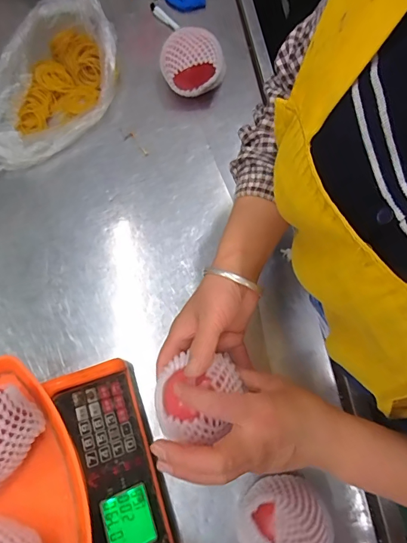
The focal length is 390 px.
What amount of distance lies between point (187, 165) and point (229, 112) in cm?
11.4

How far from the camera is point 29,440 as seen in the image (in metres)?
0.34

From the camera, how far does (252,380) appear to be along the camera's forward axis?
35.9 cm

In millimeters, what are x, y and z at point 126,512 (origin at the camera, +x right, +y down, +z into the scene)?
(-84, 261, 419)

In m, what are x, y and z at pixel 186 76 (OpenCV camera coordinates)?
(-0.026, -0.291, 0.580)

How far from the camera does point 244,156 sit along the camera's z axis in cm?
38.5

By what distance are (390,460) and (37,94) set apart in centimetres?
66.5

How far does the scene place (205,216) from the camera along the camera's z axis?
0.58 metres

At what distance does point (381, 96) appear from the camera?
21.9 cm

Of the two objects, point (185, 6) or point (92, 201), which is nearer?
point (92, 201)

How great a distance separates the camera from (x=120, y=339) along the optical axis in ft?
1.74

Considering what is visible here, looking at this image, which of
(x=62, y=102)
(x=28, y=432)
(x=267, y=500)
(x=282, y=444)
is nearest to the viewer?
(x=282, y=444)

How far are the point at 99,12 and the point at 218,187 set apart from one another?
31.7 centimetres

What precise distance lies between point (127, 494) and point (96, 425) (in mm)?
82

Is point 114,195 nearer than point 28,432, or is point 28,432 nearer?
point 28,432

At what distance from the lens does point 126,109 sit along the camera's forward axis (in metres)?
0.64

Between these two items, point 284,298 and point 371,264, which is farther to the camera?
point 284,298

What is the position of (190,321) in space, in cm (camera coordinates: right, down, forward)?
(-1.2, 4.6, 36.4)

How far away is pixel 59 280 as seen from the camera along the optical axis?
549 mm

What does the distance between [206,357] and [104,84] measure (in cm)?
47.6

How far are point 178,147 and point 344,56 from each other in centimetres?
39.9

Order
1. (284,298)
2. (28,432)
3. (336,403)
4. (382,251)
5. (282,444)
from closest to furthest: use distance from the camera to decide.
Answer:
1. (382,251)
2. (282,444)
3. (28,432)
4. (336,403)
5. (284,298)

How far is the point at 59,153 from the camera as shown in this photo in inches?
23.71
